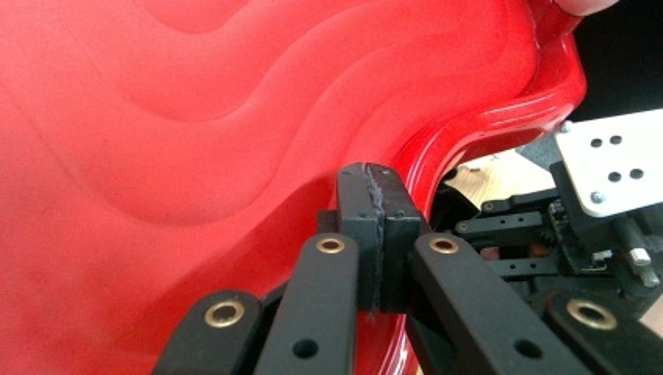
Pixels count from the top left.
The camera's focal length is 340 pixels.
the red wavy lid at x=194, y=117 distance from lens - 9.9 cm.
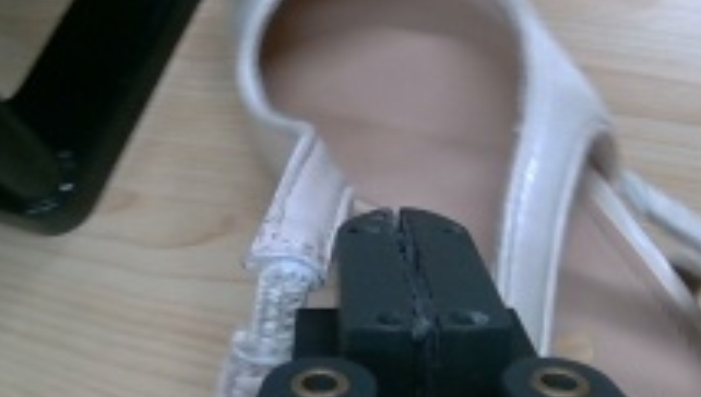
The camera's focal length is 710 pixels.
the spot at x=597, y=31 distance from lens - 20.9 cm.
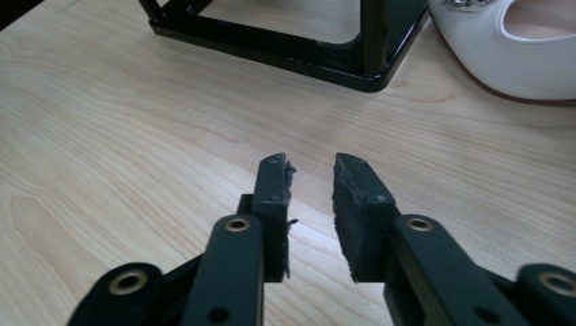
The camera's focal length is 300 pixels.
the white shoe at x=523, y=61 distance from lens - 16.2 cm.
